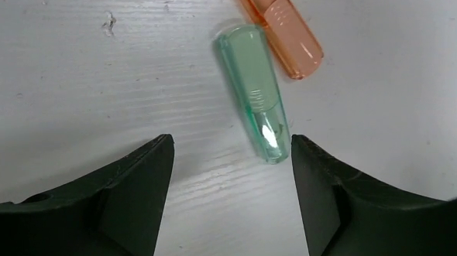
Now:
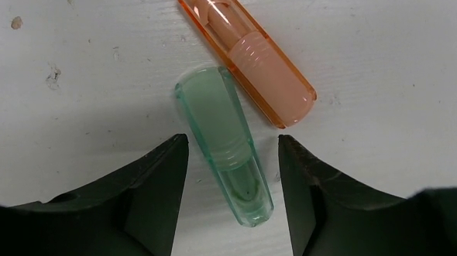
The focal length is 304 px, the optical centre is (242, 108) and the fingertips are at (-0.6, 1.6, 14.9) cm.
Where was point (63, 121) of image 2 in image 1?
[116, 67]
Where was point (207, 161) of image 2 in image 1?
[242, 104]
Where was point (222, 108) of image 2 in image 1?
[259, 59]
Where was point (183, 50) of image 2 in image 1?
[222, 10]
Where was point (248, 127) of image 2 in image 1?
[276, 78]
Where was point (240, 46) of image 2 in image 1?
[272, 8]
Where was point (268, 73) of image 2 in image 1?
[292, 33]
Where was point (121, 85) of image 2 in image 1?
[169, 36]
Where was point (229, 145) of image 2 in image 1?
[261, 91]
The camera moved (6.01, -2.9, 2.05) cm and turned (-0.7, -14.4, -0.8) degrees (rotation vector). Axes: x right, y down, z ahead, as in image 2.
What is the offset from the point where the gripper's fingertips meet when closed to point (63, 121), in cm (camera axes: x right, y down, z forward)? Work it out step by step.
Match in image 1: (116, 67)
Lens distortion: small
Without the rotation = (116, 67) rotated by (0.7, 14.4, 0.8) degrees = (199, 65)
Shift in x = 199 − 63 = 136 px
Pixels from centre = 199 − 242 = -43 px
Depth = (focal length × move right − pixels from centre × move ahead) / shift = (304 × 6.01 − (-43) × 2.05) / 136 = (1827.04 − (-88.15)) / 136 = 1915.19 / 136 = 14.1 cm
Right of the camera = (x − centre x) × depth / focal length = (63 − 242) × 14.1 / 304 = -8.3 cm
Down from the camera = (y − centre y) × depth / focal length = (121 − 108) × 14.1 / 304 = 0.6 cm
From the fingertips = (right, down, depth) − fingertips = (-8.3, 0.6, 14.1) − (-0.6, 1.6, 14.9) = (-7.7, -1.0, -0.8) cm
Between the fingers? no
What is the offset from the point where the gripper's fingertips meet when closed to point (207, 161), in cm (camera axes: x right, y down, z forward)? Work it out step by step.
Match in image 1: (242, 104)
Lens distortion: small
Without the rotation = (242, 104) rotated by (0.7, 14.4, 0.8) degrees = (320, 101)
Shift in x = 320 − 207 = 113 px
Pixels from centre = 320 − 242 = 78 px
Depth = (focal length × move right − pixels from centre × move ahead) / shift = (304 × 6.01 − 78 × 2.05) / 113 = (1827.04 − 159.9) / 113 = 1667.14 / 113 = 14.8 cm
Right of the camera = (x − centre x) × depth / focal length = (207 − 242) × 14.8 / 304 = -1.7 cm
Down from the camera = (y − centre y) × depth / focal length = (161 − 108) × 14.8 / 304 = 2.6 cm
From the fingertips = (right, down, depth) − fingertips = (-1.7, 2.6, 14.8) − (-0.6, 1.6, 14.9) = (-1.1, 1.0, -0.1) cm
Between the fingers? yes
